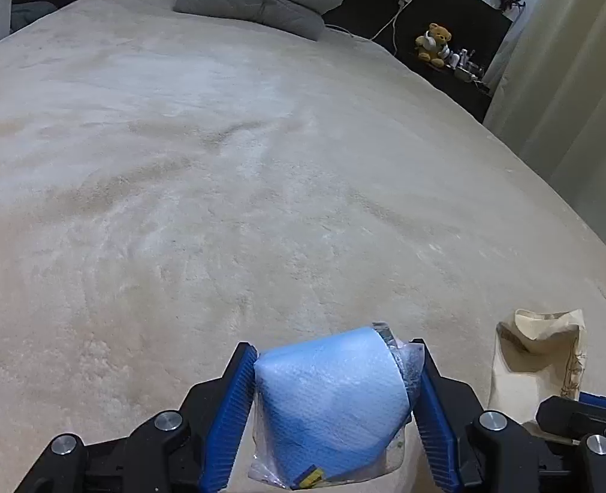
Operator: Let me know the depth of the bed at (212, 191). Give it in cm. Return JSON.
Robot: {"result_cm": 34.3}
Operator: is the blue wrapper at (332, 400) behind pixel (14, 249) depth-wise
Return JSON.
Robot: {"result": false}
Operator: What is the distance between the camera and pixel (516, 276) (cm)? Return JSON.
Robot: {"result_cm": 41.2}
Operator: Tell me if pixel (584, 444) is nearer to the camera than 2 centimeters. Return JSON.
Robot: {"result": false}
Operator: Relative to the camera, is pixel (96, 439) nearer than pixel (346, 385)? Return JSON.
Robot: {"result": false}
Operator: What's nearer the camera in this picture, pixel (124, 277) or pixel (296, 169)? Return JSON.
Robot: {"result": "pixel (124, 277)"}
